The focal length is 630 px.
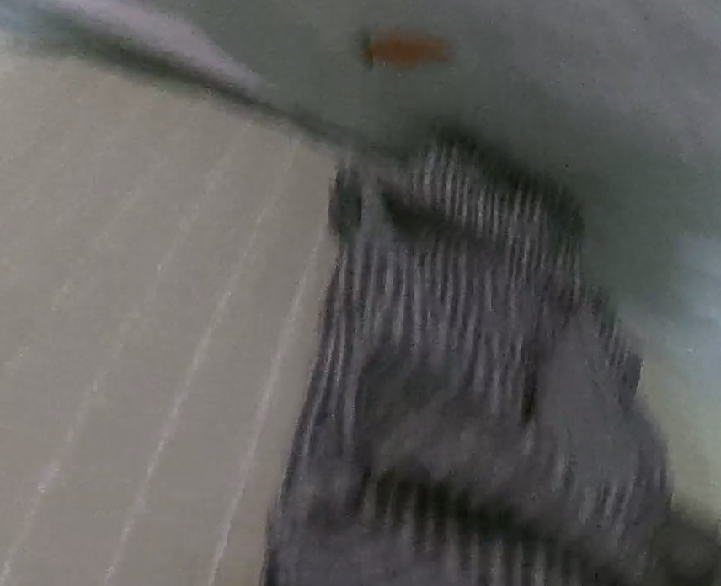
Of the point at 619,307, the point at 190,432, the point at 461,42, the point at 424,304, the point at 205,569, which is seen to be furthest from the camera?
the point at 619,307

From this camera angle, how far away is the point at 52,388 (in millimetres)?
251

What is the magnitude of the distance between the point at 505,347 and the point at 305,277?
0.424 feet

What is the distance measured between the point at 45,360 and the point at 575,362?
318 mm

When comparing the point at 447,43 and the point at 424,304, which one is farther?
the point at 447,43

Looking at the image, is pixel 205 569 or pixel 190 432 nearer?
pixel 205 569

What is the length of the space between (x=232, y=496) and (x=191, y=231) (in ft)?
0.541

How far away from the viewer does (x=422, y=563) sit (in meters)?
0.244

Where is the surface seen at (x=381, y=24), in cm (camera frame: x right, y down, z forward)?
(1.8, -18.8, 41.3)

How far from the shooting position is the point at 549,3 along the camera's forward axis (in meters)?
0.378

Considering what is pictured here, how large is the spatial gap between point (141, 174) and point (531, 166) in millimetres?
288

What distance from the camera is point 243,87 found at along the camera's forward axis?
46.6 cm

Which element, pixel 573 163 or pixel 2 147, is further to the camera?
pixel 573 163

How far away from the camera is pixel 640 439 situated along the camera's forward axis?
0.393 m

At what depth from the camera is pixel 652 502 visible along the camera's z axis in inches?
13.65

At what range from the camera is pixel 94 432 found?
0.808ft

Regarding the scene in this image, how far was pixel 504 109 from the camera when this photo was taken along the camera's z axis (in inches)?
17.60

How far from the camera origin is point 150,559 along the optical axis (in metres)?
0.220

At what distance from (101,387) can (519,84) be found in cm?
33.9

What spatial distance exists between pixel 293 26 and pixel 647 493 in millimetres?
385

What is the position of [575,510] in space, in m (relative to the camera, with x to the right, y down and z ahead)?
(0.111, 0.104, 0.295)

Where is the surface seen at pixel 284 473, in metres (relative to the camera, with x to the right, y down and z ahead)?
(-0.034, 0.081, 0.274)

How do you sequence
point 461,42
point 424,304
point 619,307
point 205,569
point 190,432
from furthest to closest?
point 619,307
point 461,42
point 424,304
point 190,432
point 205,569
